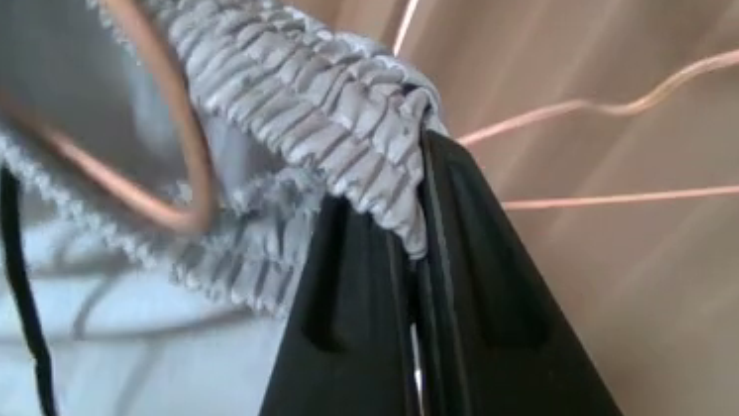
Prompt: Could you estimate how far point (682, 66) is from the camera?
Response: 21.9in

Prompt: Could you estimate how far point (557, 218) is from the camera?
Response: 29.3in

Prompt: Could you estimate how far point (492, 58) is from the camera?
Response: 25.4in

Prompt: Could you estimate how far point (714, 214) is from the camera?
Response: 25.1in

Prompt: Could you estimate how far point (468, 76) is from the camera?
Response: 26.6in

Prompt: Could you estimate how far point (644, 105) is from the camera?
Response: 23.5in

